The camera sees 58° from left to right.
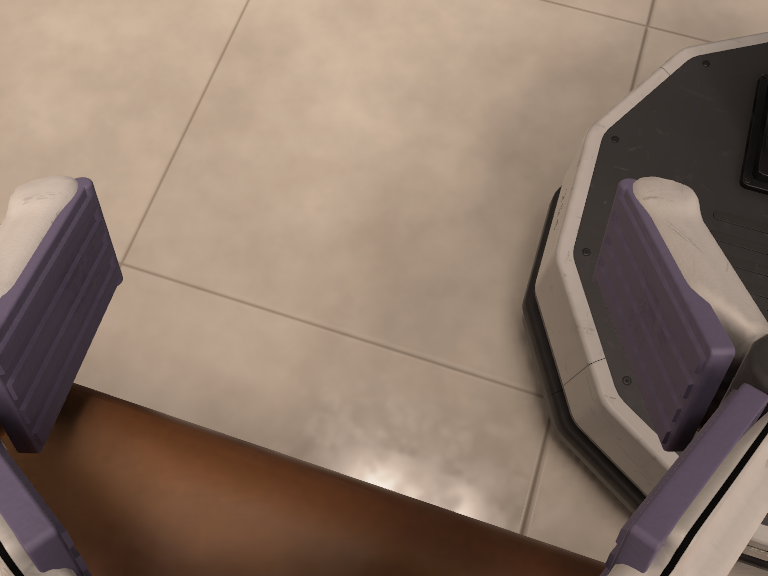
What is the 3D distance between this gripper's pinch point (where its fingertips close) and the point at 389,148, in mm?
878

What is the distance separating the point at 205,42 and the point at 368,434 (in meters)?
0.641

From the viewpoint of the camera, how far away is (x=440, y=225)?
37.52 inches

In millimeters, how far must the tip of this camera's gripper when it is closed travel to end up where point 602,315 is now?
550

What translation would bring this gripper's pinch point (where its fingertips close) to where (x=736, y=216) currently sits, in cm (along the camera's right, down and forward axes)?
(34.7, -5.8, 53.8)

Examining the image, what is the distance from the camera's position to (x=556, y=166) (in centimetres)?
98.1

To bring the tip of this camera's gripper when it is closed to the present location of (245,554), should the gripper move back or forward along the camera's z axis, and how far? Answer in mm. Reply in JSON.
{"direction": "back", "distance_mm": 22}

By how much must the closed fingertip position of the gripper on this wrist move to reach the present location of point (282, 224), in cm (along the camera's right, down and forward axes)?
(-13.5, -7.6, 82.0)

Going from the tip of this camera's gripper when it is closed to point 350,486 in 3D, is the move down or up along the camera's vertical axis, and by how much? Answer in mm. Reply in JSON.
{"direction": "down", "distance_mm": 47}

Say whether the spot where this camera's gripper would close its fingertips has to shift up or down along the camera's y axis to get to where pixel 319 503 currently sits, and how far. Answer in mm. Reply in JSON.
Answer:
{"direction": "down", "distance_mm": 49}

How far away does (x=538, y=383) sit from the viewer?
88.0 centimetres

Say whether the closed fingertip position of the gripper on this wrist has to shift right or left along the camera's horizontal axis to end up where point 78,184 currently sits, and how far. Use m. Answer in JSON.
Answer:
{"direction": "left", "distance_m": 0.050}

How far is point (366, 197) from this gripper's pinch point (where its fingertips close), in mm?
840

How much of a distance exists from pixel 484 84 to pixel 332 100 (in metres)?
0.226

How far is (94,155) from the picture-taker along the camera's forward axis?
3.261 feet

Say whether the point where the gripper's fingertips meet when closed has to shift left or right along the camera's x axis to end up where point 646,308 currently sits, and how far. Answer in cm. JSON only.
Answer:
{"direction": "right", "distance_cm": 4.9}

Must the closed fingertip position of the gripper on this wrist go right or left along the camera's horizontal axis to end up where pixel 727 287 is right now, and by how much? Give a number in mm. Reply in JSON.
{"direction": "right", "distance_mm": 57}

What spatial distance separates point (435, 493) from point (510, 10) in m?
0.728

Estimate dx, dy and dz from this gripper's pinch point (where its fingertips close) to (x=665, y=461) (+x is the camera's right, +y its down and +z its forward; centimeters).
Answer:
(24.9, 16.2, 46.6)

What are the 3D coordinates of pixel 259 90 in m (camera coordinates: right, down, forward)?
(-0.184, -0.292, 1.028)
